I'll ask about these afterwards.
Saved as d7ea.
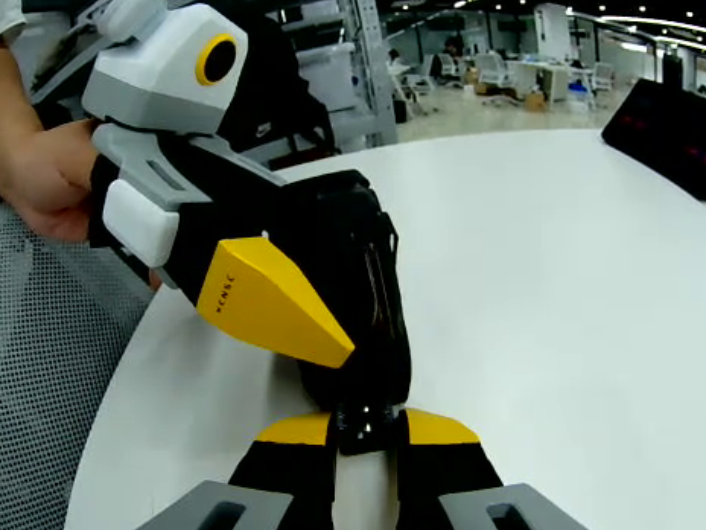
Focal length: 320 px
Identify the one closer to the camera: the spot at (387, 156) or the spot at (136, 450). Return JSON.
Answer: {"estimate": "spot at (136, 450)"}
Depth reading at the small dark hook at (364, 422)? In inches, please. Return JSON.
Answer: {"estimate_in": 4.4}
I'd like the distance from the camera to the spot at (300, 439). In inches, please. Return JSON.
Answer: {"estimate_in": 3.4}
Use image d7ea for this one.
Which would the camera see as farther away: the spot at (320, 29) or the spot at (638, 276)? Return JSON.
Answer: {"estimate": "spot at (320, 29)"}
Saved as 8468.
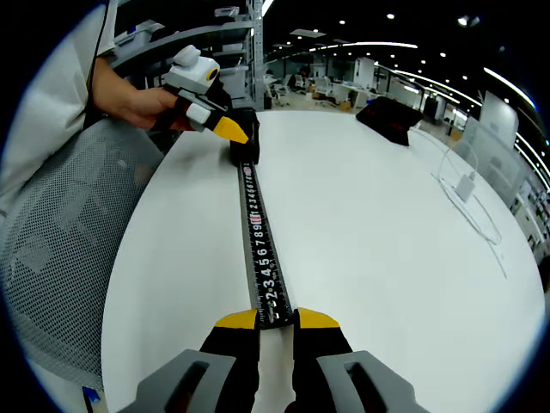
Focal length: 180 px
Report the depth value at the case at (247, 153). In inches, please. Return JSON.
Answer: {"estimate_in": 10.2}
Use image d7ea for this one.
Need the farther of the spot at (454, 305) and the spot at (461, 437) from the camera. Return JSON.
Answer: {"estimate": "spot at (454, 305)"}
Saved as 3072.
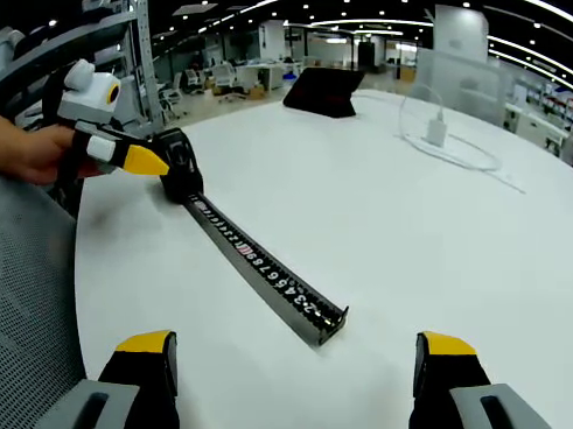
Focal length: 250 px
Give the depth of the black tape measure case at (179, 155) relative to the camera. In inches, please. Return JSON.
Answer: {"estimate_in": 10.7}
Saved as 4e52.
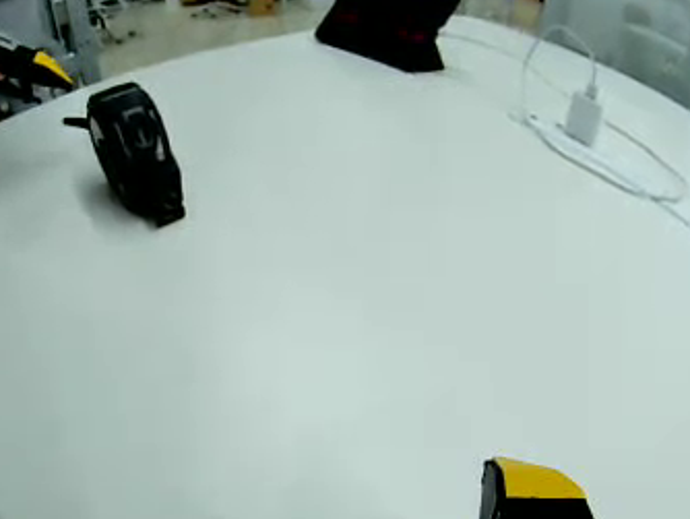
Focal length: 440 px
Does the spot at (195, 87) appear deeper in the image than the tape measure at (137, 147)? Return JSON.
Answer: {"estimate": true}
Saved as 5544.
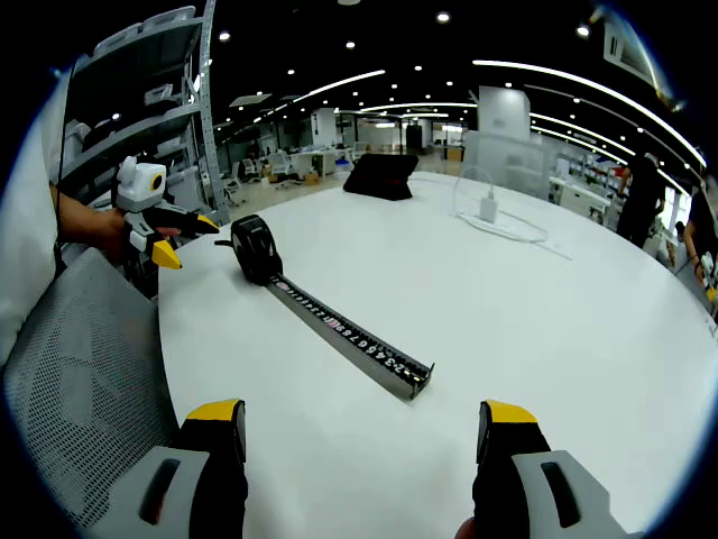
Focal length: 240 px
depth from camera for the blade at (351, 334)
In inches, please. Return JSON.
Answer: {"estimate_in": 8.2}
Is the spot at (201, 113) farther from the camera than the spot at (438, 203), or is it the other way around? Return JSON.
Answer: {"estimate": "spot at (201, 113)"}
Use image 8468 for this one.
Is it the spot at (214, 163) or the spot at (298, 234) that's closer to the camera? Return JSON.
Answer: {"estimate": "spot at (298, 234)"}
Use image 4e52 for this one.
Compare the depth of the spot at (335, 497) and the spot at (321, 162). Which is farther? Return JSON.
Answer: {"estimate": "spot at (321, 162)"}
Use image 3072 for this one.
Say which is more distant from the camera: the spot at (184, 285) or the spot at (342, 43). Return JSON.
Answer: {"estimate": "spot at (342, 43)"}
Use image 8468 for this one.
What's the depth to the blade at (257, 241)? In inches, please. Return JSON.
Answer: {"estimate_in": 6.3}
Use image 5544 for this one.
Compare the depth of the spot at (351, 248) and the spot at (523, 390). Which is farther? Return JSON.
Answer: {"estimate": "spot at (351, 248)"}
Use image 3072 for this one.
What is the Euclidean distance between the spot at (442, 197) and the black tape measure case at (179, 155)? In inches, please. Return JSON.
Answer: {"estimate_in": 12.9}
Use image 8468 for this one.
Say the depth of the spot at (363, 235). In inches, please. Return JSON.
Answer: {"estimate_in": 7.2}
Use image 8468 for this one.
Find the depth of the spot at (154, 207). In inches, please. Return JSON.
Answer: {"estimate_in": 8.2}
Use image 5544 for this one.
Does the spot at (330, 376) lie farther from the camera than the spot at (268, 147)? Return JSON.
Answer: {"estimate": false}
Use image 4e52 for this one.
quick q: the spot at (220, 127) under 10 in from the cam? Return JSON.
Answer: {"estimate": false}
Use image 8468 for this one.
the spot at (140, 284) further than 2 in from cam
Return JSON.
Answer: {"estimate": true}
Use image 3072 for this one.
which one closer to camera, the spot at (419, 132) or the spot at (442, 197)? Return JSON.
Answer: {"estimate": "spot at (442, 197)"}
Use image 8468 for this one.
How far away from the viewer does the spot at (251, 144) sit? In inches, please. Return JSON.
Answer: {"estimate_in": 10.0}
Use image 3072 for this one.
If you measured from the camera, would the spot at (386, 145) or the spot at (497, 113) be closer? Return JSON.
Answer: {"estimate": "spot at (386, 145)"}
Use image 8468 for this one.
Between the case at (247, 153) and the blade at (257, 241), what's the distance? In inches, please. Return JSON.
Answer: {"estimate_in": 6.1}
